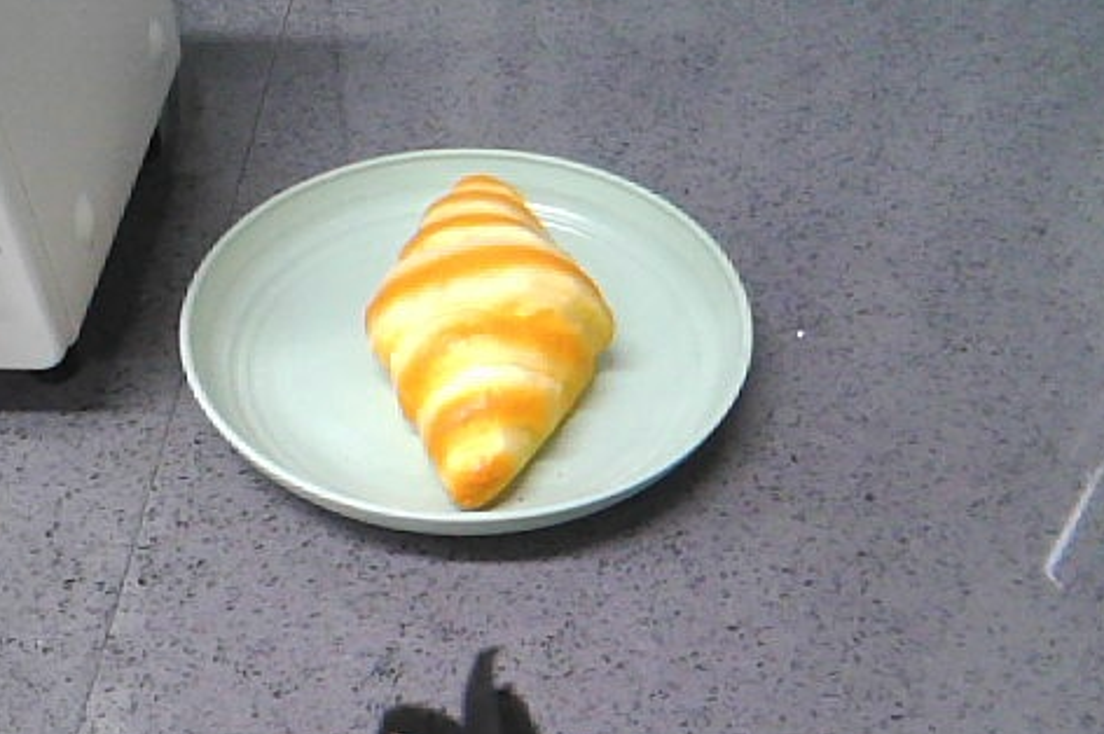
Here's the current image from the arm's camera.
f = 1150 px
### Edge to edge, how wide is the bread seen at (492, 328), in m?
Maybe 0.074 m.

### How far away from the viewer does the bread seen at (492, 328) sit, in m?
0.367 m, roughly.

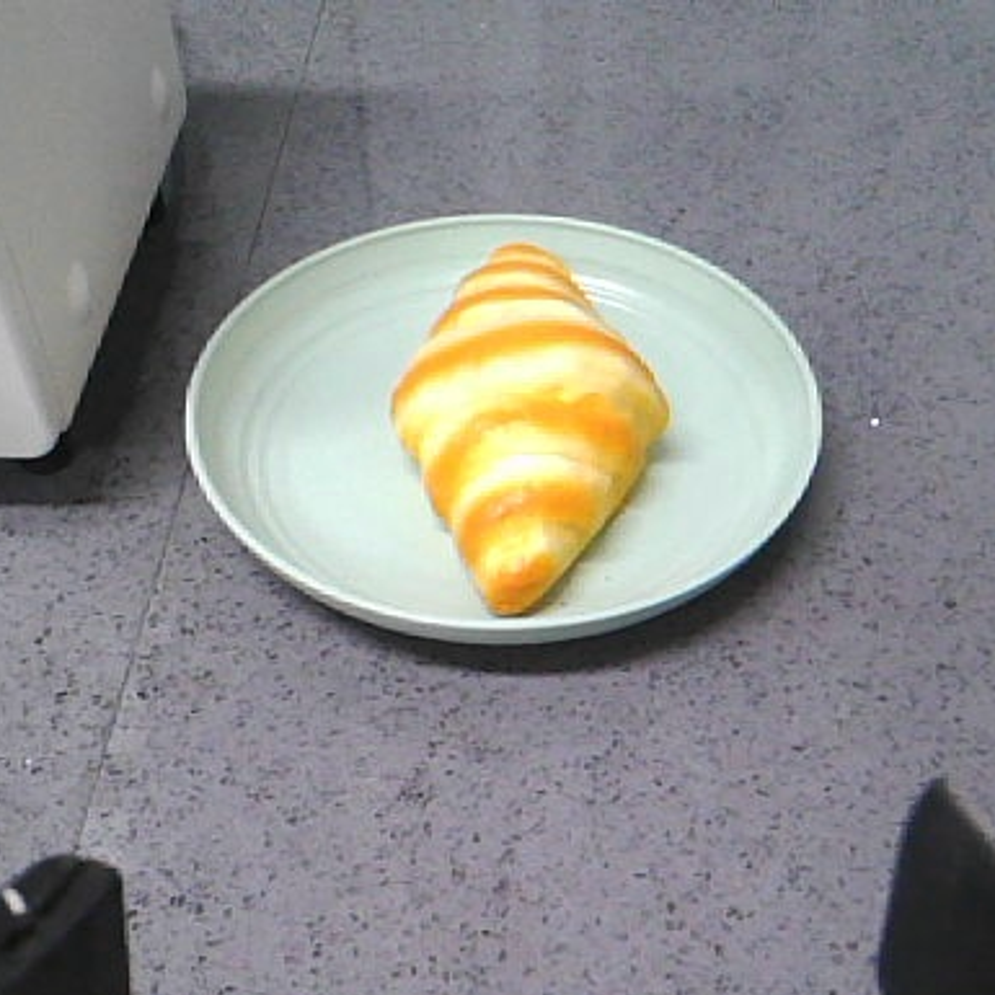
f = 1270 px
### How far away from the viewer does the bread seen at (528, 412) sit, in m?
0.366 m, roughly.

